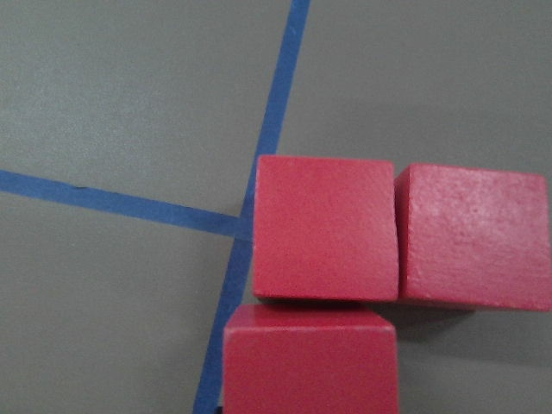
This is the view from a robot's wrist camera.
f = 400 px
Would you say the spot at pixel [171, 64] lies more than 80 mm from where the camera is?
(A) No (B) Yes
(B) Yes
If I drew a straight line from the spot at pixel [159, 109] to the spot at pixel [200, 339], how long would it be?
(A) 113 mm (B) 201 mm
(A) 113 mm
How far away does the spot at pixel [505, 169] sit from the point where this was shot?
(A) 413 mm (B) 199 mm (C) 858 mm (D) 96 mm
(B) 199 mm
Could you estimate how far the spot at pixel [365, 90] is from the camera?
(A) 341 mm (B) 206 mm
(B) 206 mm
